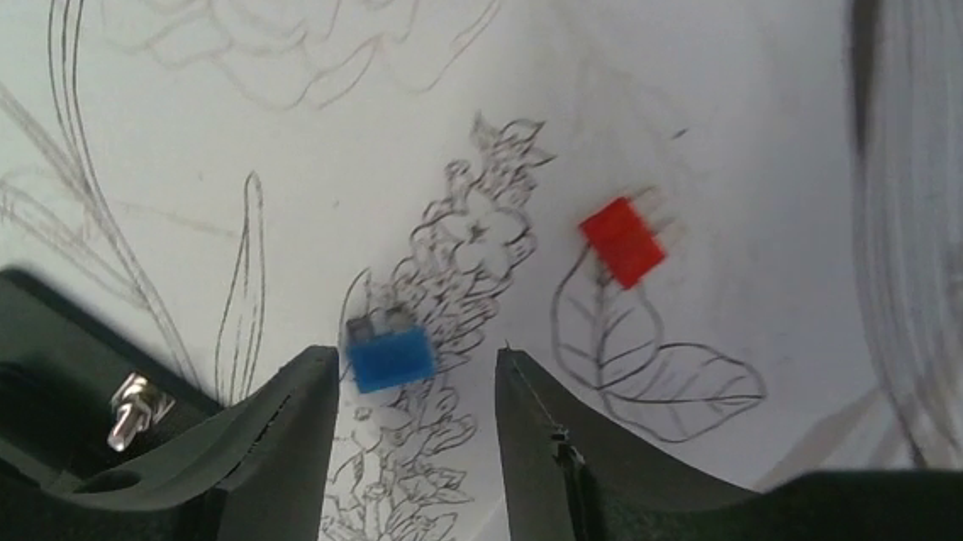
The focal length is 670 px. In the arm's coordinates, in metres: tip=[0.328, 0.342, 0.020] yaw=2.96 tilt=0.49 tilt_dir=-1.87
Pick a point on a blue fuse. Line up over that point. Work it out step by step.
Blue fuse: pixel (392, 355)
Where the gripper would land: (399, 346)
Offset right in the image ≈ -0.002 m
Offset up in the image ≈ -0.002 m
Image right, in the arm's axes = (cos(yaw), sin(yaw)) = (cos(2.96), sin(2.96)) = (-0.984, 0.181)
Image up, in the arm's axes = (-sin(yaw), cos(yaw)) = (-0.181, -0.984)
Move = offset right × image right + offset up × image up = -0.002 × (-0.984, 0.181) + (-0.002) × (-0.181, -0.984) = (0.002, 0.002) m
Goal = tip + move = (0.328, 0.342) + (0.002, 0.002) = (0.330, 0.344) m
Distance to move = √(0.002² + 0.002²) = 0.003 m
Already lined up (within 0.02 m)? 0.003 < 0.02, so yes
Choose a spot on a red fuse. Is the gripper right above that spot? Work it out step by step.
Red fuse: pixel (617, 234)
Where the gripper would land: (399, 346)
Offset right in the image ≈ 0.049 m
Offset up in the image ≈ 0.026 m
Image right, in the arm's axes = (cos(yaw), sin(yaw)) = (cos(2.96), sin(2.96)) = (-0.984, 0.181)
Image up, in the arm's axes = (-sin(yaw), cos(yaw)) = (-0.181, -0.984)
Move = offset right × image right + offset up × image up = 0.049 × (-0.984, 0.181) + 0.026 × (-0.181, -0.984) = (-0.053, -0.017) m
Goal = tip + move = (0.328, 0.342) + (-0.053, -0.017) = (0.275, 0.325) m
Distance to move = √((-0.053)² + (-0.017)²) = 0.056 m
Lined up (within 0.02 m)? 0.056 ≥ 0.02, so no
